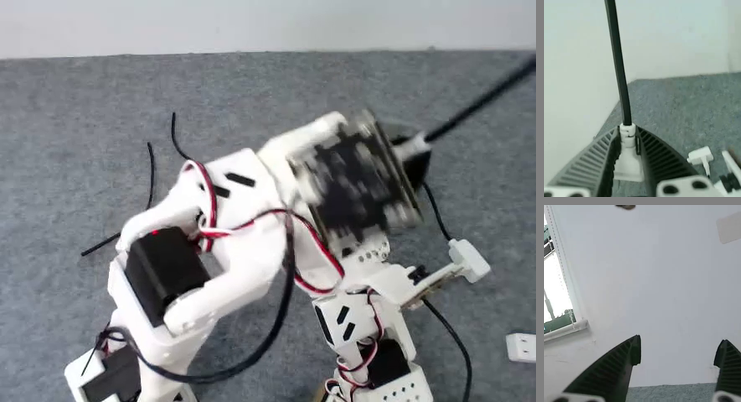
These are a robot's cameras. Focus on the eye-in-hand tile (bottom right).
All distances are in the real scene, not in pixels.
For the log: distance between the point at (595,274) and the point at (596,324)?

18.5 centimeters

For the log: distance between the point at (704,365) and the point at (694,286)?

21.4 centimeters

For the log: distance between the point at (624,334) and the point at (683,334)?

21.5 centimeters

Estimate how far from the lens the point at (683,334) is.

50.3 centimeters

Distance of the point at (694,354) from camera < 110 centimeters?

yep

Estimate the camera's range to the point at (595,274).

65.0 centimeters

